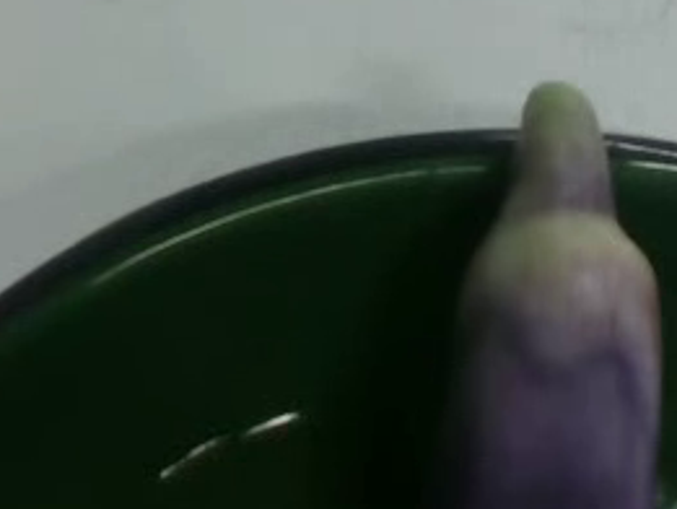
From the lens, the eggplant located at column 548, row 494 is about 18.5 cm away.
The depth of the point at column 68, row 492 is 21.2 cm.
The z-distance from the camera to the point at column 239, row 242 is 21.4 cm.
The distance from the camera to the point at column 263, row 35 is 24.7 cm.
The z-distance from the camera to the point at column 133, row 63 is 24.3 cm.
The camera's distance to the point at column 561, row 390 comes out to 18.8 cm.
